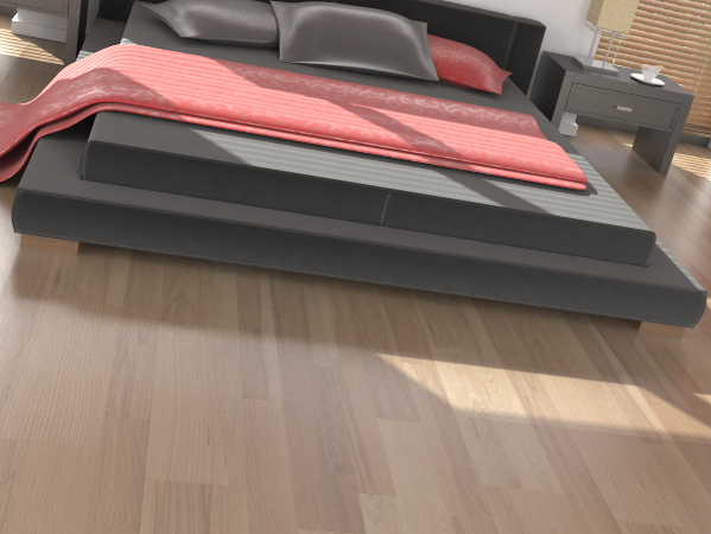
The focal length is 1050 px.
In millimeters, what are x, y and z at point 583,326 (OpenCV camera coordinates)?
(748, 197, 3422)

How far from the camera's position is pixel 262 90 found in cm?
384

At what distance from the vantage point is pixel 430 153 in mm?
3634

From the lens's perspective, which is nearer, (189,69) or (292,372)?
(292,372)

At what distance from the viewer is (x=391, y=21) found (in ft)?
15.5

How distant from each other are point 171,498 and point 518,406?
1063 mm

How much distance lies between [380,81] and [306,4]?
0.49 meters

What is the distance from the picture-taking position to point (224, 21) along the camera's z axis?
453 cm

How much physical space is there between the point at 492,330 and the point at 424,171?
24.7 inches

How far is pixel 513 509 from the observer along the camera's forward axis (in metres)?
2.39

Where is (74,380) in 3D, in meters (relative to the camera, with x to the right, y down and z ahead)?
(-0.66, 0.27, 2.51)

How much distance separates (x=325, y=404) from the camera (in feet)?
8.68

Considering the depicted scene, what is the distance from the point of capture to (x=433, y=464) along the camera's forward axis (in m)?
2.49

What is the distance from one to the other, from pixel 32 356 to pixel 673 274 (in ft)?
6.83

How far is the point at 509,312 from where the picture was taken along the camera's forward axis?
11.2ft

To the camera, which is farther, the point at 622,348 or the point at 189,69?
the point at 189,69

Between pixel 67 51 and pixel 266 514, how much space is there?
3.23 meters

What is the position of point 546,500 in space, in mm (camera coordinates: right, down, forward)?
(451, 551, 2450)

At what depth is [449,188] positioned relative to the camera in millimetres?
3438

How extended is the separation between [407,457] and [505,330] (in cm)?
88

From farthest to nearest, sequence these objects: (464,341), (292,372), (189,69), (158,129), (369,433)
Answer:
(189,69), (158,129), (464,341), (292,372), (369,433)

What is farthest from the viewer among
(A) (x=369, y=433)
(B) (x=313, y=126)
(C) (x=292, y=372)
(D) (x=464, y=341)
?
(B) (x=313, y=126)

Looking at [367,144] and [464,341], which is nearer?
[464,341]
